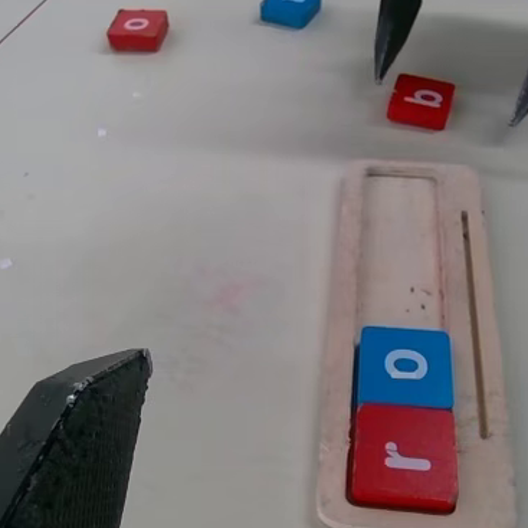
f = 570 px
- What's the minimum gripper opening that fits around the blue block near (403, 364)? (Unit: millimetres)
- 30 mm
- How far away does the wooden tray sit from the point where this was shot? (Unit: millimetres)
- 221 mm
